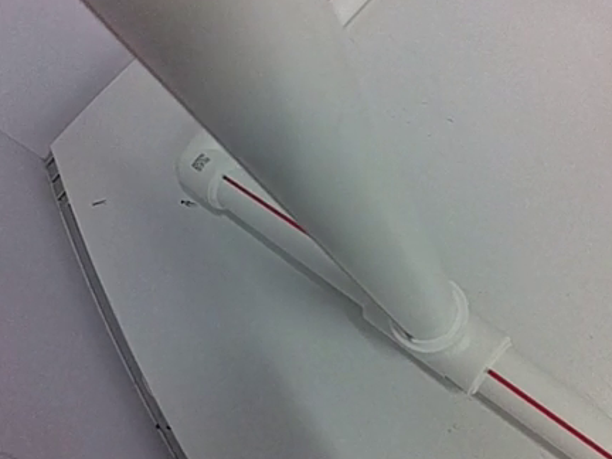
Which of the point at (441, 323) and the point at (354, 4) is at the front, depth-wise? When the point at (441, 323) and the point at (354, 4) are compared by distance to the camera, the closer is the point at (441, 323).
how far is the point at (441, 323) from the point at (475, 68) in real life The point at (441, 323) lies at a distance from the point at (475, 68) of about 190 mm.
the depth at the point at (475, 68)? From where the picture was taken, the point at (475, 68) is about 291 mm away.
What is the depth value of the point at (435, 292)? The point at (435, 292) lies at roughly 154 mm from the camera.
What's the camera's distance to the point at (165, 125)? Seen from the camera, the point at (165, 125) lies at a depth of 384 mm.
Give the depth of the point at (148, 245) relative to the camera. The camera sees the point at (148, 245) at a depth of 341 mm.
